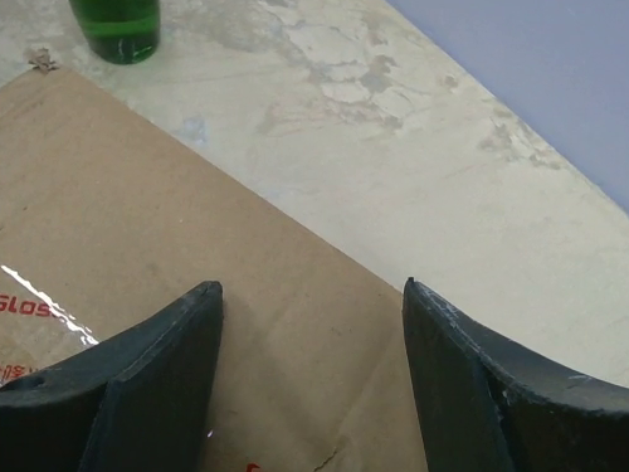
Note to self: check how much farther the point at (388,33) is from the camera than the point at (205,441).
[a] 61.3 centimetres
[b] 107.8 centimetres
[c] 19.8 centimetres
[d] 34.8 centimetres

[d] 34.8 centimetres

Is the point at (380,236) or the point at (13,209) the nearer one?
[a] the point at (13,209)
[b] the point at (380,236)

[a] the point at (13,209)

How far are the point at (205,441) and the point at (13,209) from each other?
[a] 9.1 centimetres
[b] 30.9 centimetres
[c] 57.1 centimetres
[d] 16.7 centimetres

[a] 9.1 centimetres

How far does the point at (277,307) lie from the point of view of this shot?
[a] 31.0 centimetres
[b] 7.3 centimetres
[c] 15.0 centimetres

[c] 15.0 centimetres

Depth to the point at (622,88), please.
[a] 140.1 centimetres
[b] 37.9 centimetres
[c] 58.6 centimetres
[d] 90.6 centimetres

[b] 37.9 centimetres

